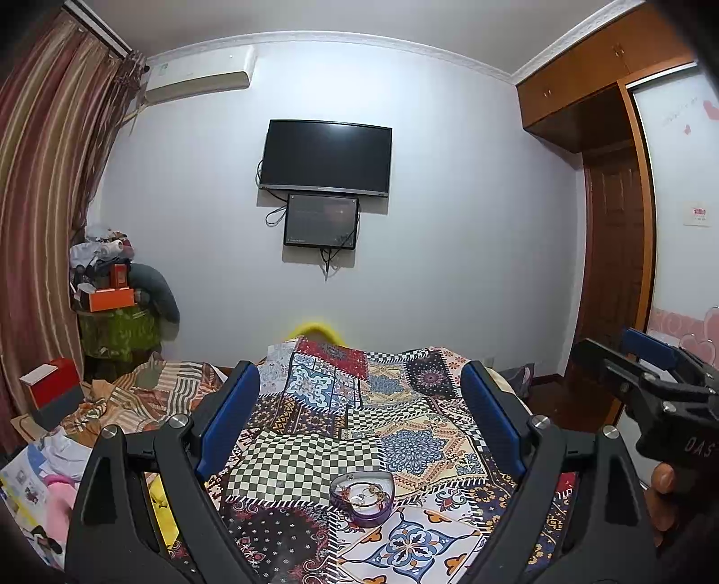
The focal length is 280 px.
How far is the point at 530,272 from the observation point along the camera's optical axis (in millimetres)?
1721

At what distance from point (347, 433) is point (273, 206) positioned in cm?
130.8

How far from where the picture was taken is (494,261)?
5.491 feet

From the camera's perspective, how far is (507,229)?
1.654 m

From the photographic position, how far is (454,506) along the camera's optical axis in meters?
0.278

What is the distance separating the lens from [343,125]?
54.75 inches

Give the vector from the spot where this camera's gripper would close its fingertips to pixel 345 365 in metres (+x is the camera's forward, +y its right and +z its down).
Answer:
(0.737, -0.046, 0.213)

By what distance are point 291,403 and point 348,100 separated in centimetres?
166.5

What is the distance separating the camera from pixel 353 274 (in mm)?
1584

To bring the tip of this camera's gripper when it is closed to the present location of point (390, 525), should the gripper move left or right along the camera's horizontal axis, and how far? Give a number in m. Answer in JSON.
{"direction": "right", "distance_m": 0.043}

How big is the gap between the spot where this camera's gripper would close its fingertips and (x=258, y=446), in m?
0.439

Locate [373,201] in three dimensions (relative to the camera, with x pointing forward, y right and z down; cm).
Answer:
(153.6, 7.9, -50.8)

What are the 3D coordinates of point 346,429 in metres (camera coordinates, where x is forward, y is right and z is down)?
(0.560, -0.030, 0.314)

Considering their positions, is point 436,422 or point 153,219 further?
point 153,219

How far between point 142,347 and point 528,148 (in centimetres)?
291.4

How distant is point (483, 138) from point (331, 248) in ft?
4.232

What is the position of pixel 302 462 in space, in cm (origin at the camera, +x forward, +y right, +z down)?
(39.6, -9.8, 29.6)

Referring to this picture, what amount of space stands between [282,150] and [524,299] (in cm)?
187.0

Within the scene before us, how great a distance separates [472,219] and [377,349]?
1019mm

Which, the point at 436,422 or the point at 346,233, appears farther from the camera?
the point at 346,233

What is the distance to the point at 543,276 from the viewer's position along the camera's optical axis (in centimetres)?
174.3

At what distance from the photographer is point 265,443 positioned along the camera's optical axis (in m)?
0.441

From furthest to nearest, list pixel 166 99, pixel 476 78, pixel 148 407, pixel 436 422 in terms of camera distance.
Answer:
pixel 476 78 → pixel 166 99 → pixel 148 407 → pixel 436 422

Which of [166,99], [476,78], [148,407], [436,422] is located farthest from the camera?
[476,78]

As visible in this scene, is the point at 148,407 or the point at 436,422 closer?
the point at 436,422

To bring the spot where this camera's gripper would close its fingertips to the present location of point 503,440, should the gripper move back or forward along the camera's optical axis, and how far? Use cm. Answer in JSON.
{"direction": "back", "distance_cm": 3.9}

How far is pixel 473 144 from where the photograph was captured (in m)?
1.548
